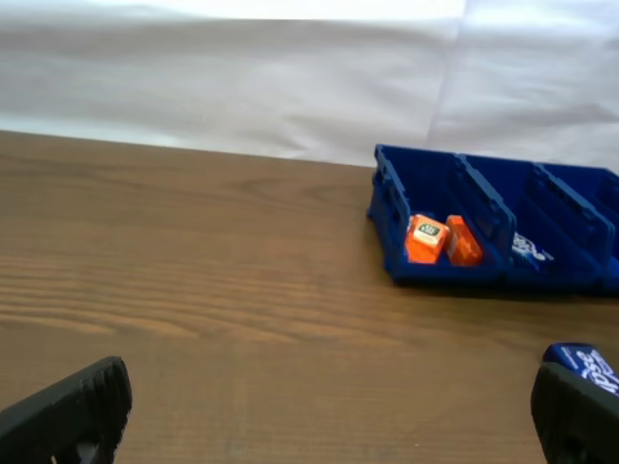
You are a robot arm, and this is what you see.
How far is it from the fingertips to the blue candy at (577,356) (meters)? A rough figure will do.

About 0.29 m.

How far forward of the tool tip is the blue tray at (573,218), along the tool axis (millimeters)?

It's 327 mm.

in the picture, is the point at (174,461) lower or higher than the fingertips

The point at (174,461) is lower in the picture.

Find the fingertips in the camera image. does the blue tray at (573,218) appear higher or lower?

The blue tray at (573,218) is higher in the camera image.

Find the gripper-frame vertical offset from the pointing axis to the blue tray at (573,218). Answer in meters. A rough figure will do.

The up/down offset of the blue tray at (573,218) from the tool axis, in the end effector's frame, is 0.10 m down.

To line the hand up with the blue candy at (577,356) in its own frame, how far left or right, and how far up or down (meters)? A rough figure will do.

Move the gripper 0.18 m right and 0.15 m down.

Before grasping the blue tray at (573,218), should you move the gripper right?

Yes

